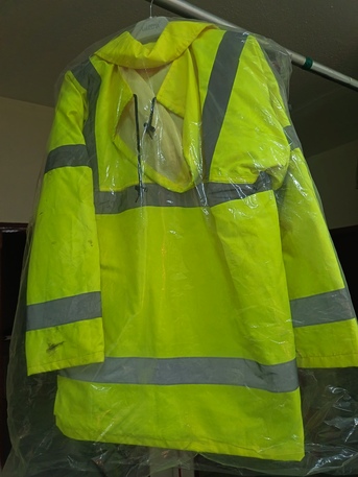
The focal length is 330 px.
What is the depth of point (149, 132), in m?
0.675
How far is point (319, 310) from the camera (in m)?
0.620
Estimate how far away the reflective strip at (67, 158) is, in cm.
74.0
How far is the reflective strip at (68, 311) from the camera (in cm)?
66.5
